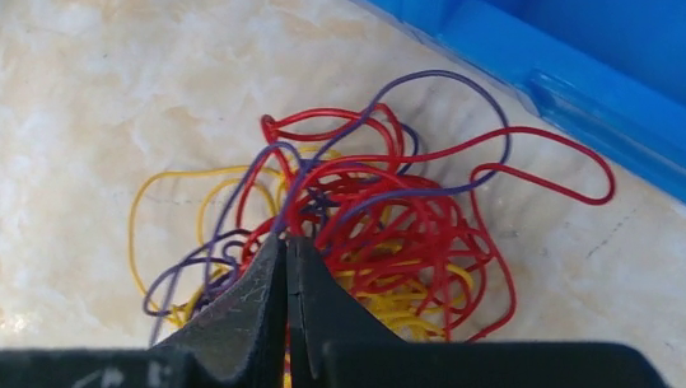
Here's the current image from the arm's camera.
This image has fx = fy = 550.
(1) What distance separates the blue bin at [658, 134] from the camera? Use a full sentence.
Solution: From the lens, the blue bin at [658, 134] is about 5 inches away.
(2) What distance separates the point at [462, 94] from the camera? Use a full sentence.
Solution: From the lens, the point at [462, 94] is about 8 inches away.
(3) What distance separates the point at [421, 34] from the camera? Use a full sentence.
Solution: From the lens, the point at [421, 34] is about 6 inches away.
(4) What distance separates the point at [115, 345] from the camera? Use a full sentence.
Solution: From the lens, the point at [115, 345] is about 10 inches away.
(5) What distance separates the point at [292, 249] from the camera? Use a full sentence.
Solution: From the lens, the point at [292, 249] is about 5 inches away.
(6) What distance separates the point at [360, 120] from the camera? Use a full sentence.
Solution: From the lens, the point at [360, 120] is about 8 inches away.
